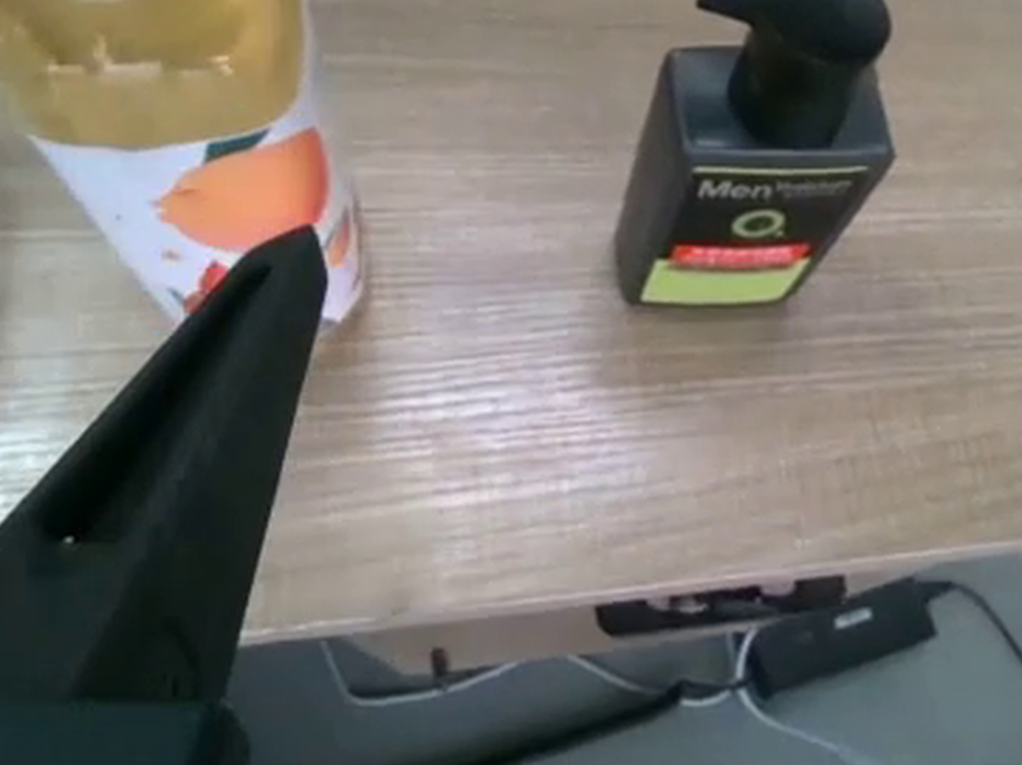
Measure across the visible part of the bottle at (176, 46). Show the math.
Physical span ≈ 5.9 cm
Edge pixels: (12, 92), (305, 10)
Span in pixels = sqrt((305 - 12)^2 + (92 - 10)^2) = 304 px
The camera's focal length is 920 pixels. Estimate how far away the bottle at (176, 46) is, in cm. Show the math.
Distance = focal length * physical span / span in pixels = 920 * 5.9 / 304 = 17.9 cm
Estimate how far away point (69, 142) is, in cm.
18.9
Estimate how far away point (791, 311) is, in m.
0.34
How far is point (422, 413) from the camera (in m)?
0.31
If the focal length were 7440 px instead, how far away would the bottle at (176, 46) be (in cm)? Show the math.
Distance = focal length * physical span / span in pixels = 7440 * 5.9 / 304 = 144.4 cm
